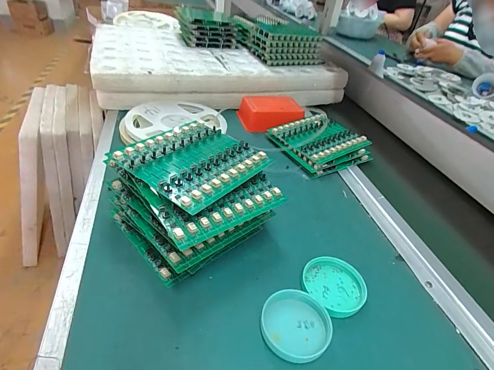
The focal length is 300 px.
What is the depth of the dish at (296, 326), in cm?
28.4
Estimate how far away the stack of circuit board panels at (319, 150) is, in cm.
55.6
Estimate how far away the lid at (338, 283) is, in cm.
33.0
